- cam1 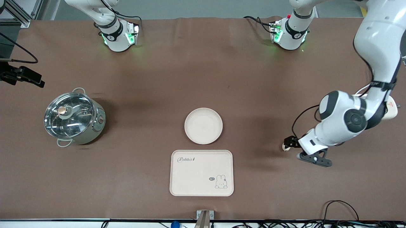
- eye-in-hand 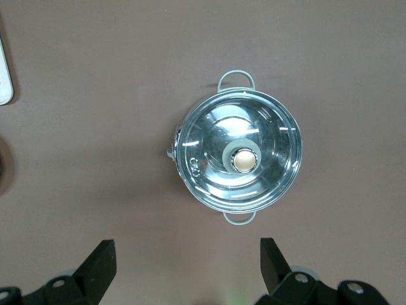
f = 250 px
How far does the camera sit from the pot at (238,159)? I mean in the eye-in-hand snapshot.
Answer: 41.8 cm
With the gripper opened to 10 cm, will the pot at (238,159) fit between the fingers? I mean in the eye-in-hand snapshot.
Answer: No
